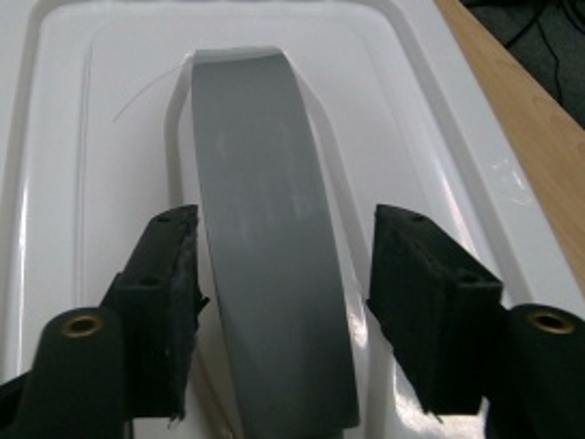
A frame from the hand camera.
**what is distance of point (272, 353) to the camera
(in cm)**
Maybe 9.6 cm.

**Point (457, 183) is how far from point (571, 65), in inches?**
Straight line: 58.9 in.

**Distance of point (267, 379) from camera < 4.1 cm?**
no

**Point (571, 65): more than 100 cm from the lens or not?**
yes

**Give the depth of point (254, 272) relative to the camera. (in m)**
The camera is 0.102 m from point (254, 272).

